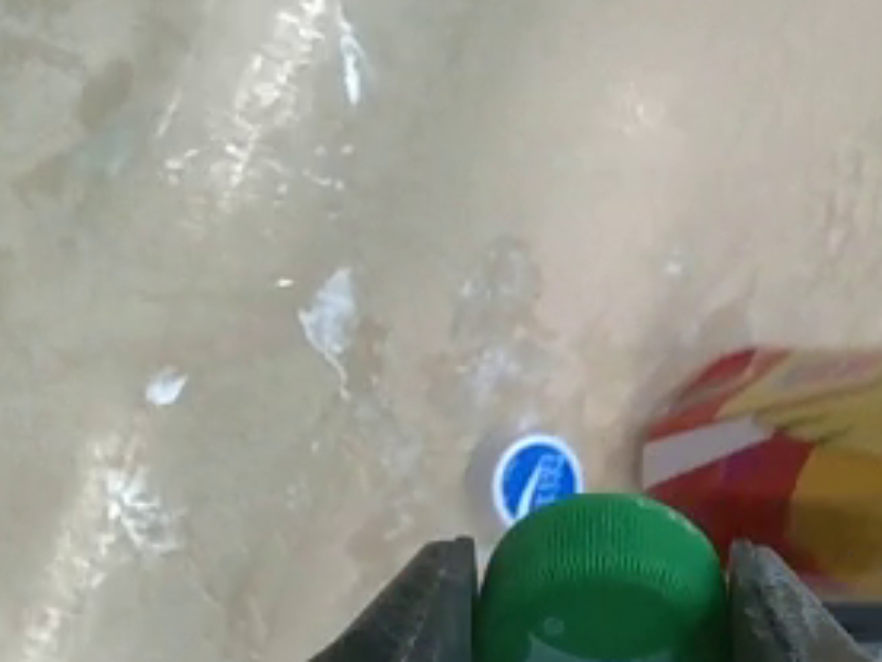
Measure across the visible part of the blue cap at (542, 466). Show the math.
True span ~ 2.6 cm
Edge pixels: (492, 490), (573, 452)
Span in the image = sqrt((573 - 492)**2 + (490 - 452)**2) = 89 px
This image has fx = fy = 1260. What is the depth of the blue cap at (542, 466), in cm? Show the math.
Distance from the camera = focal length * true span / span in the image = 1260 * 2.6 / 89 = 36.8 cm
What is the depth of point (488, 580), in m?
0.137
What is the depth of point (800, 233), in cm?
42.8
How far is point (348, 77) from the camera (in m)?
0.338
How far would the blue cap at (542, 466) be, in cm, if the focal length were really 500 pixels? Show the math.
Distance from the camera = focal length * true span / span in the image = 500 * 2.6 / 89 = 14.6 cm
